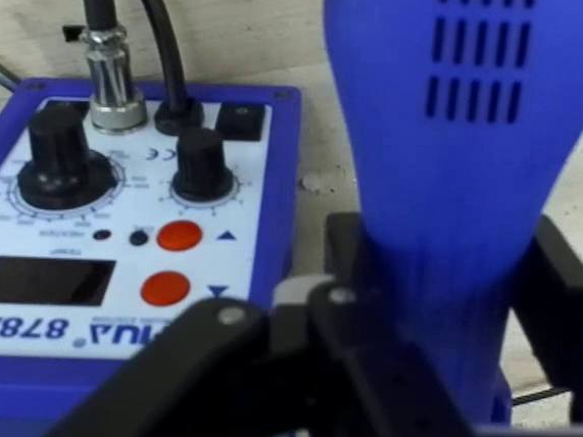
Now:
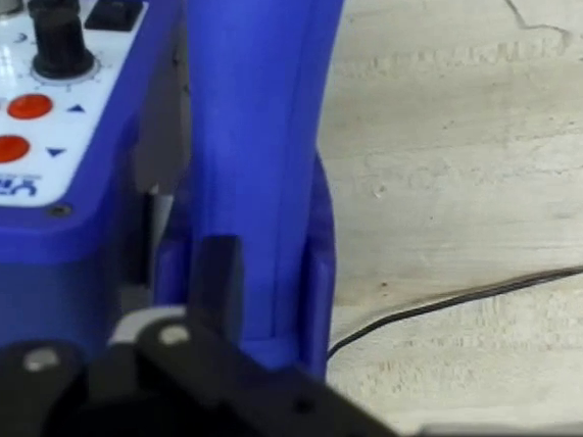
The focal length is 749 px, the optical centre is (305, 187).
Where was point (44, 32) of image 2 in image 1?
[187, 154]
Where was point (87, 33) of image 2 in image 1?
[224, 148]
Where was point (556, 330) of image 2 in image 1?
out of view
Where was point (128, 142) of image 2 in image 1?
[285, 272]
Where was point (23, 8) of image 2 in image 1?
[149, 121]
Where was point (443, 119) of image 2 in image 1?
[564, 206]
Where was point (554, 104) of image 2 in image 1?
out of view
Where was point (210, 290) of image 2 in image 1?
on the gripper
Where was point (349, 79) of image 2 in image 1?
hidden
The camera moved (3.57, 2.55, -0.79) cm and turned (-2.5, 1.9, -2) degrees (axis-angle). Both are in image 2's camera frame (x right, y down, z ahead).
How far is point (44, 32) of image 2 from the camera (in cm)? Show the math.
In image 1: (187, 154)
Lens distortion: small
Without the rotation = (187, 154) rotated by (2.5, -1.9, 2) degrees = (163, 116)
Parallax in x = 163 − 44 = 119 px
Pixels from centre = 163 − 305 = -142 px
Depth = (focal length × move right − pixels from centre × move ahead) / parallax = (749 × 3.57 − (-142) × (-0.79)) / 119 = (2673.93 − 112.18) / 119 = 2561.75 / 119 = 21.5 cm
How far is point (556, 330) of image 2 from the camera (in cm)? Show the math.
In image 1: out of view, so can't triangulate
Depth by eye ≈ 38.1 cm
